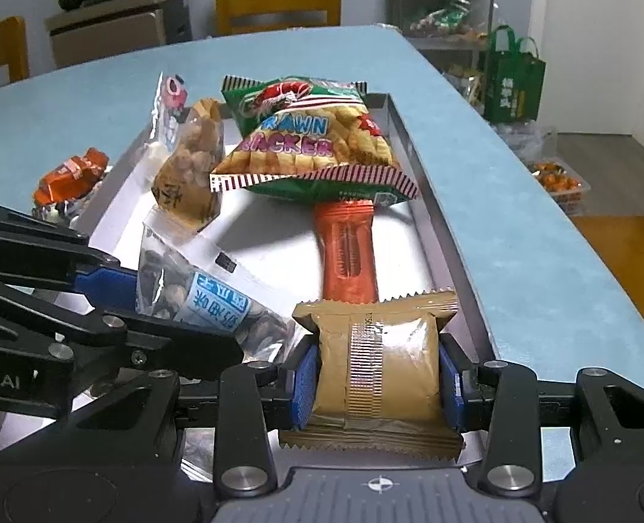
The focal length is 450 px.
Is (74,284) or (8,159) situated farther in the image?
(8,159)

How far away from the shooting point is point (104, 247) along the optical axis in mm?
240

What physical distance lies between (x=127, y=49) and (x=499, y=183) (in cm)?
121.5

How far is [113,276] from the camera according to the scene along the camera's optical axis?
0.528 ft

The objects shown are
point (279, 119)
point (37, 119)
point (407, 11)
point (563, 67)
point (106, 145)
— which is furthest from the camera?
point (563, 67)

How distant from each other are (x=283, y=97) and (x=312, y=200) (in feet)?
0.20

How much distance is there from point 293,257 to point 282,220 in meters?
0.03

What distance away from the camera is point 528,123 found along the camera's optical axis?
151.6cm

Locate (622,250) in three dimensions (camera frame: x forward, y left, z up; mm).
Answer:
(672, -530, 15)

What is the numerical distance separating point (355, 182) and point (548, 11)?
1.74 metres

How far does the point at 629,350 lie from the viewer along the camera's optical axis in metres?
0.17

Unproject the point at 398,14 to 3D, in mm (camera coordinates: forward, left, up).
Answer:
(1329, -235, 826)

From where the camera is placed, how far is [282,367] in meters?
0.10

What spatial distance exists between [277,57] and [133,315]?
513 millimetres

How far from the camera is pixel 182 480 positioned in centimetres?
5.6

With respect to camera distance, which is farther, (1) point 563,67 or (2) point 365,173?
(1) point 563,67

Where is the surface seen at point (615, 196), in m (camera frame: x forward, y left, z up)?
(1.478, -1.139, 0.247)

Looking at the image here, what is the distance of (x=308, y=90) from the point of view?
0.24 metres

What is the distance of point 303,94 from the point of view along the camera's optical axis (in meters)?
0.24

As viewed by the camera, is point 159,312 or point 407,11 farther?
point 407,11

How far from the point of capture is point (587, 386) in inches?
2.91

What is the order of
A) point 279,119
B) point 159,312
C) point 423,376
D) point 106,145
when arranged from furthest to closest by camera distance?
point 106,145, point 279,119, point 159,312, point 423,376

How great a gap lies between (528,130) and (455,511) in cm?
170.3
